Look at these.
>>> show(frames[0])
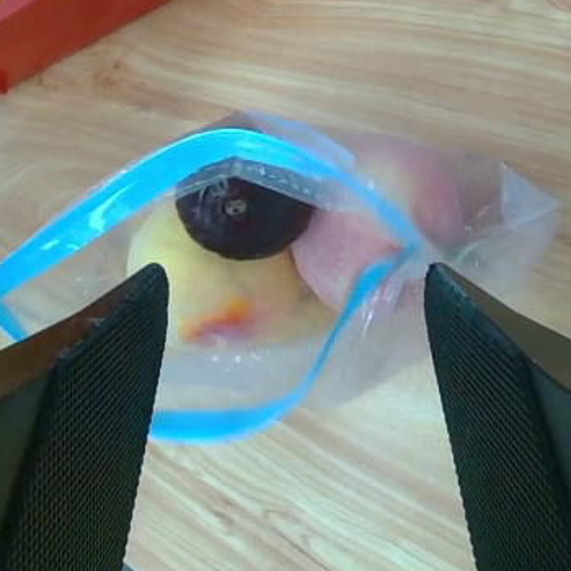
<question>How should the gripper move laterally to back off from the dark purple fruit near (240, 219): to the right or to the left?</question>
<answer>right</answer>
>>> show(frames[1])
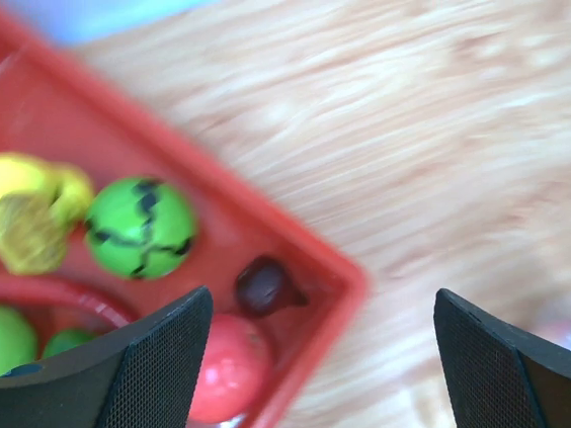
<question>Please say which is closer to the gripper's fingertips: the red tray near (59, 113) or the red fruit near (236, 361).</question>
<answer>the red fruit</answer>
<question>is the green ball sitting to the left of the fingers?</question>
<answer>yes</answer>
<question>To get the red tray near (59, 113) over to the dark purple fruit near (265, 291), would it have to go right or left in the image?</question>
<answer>right</answer>
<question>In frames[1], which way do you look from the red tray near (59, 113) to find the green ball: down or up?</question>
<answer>down</answer>
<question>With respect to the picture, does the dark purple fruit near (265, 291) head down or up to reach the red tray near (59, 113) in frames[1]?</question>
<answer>up</answer>
